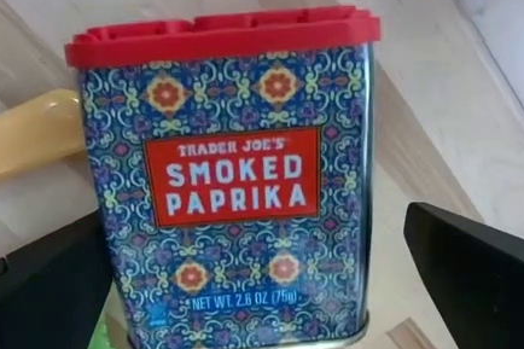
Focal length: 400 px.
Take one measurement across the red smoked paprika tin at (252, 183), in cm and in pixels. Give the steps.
Real size ≈ 5.7 cm
Edge pixels: (99, 198), (369, 172)
Apparent size = √((369 − 99)² + (198 − 172)²) = 271 px
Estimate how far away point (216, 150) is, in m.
0.080
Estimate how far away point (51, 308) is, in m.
0.075
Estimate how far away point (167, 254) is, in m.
0.088
